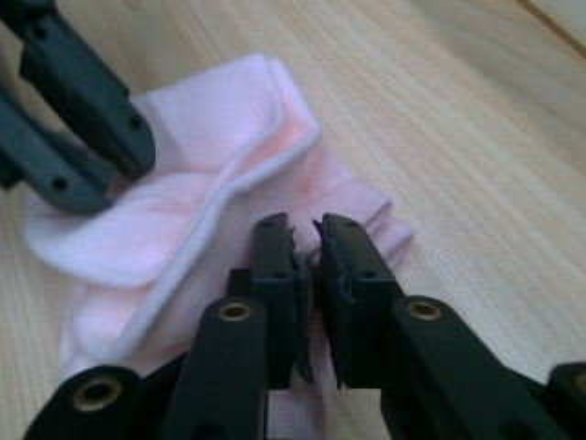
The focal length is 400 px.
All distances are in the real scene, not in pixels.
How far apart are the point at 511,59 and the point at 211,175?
129 mm

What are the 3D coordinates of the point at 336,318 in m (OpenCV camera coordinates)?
(0.008, 0.018, 0.075)

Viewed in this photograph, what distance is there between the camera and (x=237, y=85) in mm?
111

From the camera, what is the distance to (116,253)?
90 mm

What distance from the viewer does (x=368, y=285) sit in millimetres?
69

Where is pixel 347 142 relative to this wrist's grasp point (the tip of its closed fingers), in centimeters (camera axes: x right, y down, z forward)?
(1.6, -3.4, 2.7)

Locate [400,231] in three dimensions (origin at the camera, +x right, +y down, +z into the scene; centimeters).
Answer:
(3.0, 0.3, 11.3)

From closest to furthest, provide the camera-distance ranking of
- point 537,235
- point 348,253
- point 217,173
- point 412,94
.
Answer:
point 348,253
point 217,173
point 537,235
point 412,94

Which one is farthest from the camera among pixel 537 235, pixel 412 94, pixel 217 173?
pixel 412 94

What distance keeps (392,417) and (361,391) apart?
2.7 cm

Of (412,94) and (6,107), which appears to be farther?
(412,94)

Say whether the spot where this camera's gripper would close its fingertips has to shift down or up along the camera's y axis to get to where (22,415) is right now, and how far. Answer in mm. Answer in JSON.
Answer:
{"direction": "down", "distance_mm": 45}

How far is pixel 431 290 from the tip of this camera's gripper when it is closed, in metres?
0.040

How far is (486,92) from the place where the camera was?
151mm

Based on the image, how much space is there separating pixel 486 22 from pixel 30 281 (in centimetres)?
19.5

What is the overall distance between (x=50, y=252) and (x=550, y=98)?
169 millimetres

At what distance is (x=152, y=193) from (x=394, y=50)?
0.115m

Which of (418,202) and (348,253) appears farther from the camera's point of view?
(418,202)

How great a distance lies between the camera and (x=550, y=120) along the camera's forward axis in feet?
0.477

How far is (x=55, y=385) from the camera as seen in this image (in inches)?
4.06

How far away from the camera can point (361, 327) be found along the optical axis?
0.231ft

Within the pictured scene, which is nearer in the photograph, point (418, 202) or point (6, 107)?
point (6, 107)

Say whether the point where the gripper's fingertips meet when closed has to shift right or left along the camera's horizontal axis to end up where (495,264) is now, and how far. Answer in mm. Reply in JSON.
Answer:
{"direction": "right", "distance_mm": 57}

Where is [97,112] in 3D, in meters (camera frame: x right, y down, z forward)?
(-0.044, -0.024, 0.087)

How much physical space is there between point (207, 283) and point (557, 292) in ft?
0.323

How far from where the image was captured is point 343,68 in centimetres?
15.6

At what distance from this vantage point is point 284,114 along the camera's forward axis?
106 mm
